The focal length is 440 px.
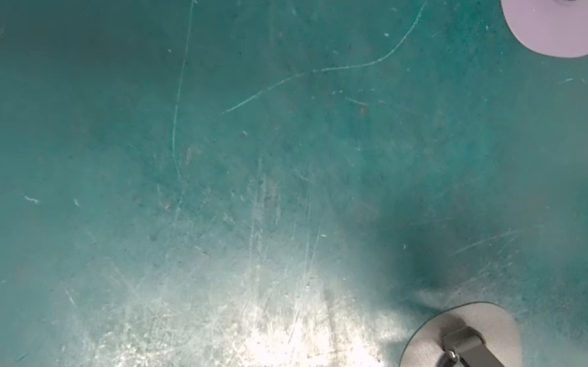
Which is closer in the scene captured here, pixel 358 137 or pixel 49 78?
pixel 49 78

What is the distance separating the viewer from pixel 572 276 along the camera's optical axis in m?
0.268

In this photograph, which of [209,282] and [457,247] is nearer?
[209,282]

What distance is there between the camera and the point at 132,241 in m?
0.197

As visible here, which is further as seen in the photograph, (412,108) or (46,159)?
(412,108)

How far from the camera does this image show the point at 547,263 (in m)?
0.262

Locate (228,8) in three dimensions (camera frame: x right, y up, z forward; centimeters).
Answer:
(-2.9, 6.9, 20.1)

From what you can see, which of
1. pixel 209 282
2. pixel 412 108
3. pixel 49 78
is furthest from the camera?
pixel 412 108

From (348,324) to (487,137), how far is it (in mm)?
118

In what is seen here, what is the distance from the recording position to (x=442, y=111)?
0.234 m

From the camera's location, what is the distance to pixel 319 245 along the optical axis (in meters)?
0.222

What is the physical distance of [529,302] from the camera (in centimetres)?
26.2

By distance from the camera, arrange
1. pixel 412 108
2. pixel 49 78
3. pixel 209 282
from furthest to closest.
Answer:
pixel 412 108 > pixel 209 282 > pixel 49 78

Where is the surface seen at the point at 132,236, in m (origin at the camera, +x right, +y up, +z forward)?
(-0.075, -0.024, 0.197)

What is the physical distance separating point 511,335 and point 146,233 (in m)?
0.217

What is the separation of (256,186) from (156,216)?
0.158ft

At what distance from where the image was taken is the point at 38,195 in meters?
0.185

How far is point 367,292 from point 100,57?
164mm

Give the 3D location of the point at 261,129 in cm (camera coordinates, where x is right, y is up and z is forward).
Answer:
(-1.6, 2.2, 20.9)

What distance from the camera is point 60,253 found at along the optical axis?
189 mm

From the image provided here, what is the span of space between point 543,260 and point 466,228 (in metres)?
0.057

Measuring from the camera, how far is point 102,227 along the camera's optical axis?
0.633 feet

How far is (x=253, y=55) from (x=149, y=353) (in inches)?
5.53
